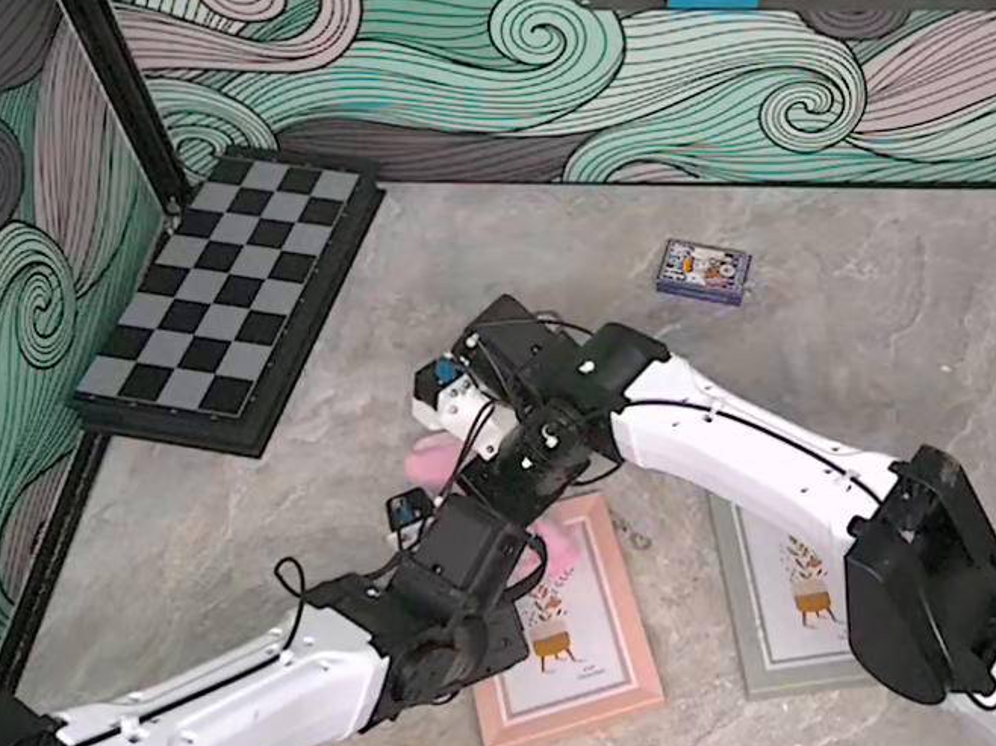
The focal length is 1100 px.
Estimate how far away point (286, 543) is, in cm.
96.1
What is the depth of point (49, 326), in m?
1.034
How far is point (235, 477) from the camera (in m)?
1.010
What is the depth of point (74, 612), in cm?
92.0
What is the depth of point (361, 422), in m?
1.045
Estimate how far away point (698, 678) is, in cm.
88.3
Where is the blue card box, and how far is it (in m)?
(689, 271), 1.140 m
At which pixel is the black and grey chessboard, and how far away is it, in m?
(208, 351), 1.046 m
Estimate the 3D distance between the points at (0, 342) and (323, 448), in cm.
28.7
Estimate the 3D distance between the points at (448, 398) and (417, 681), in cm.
26.2
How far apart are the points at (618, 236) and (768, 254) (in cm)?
16.4
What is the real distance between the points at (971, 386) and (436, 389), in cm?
52.1
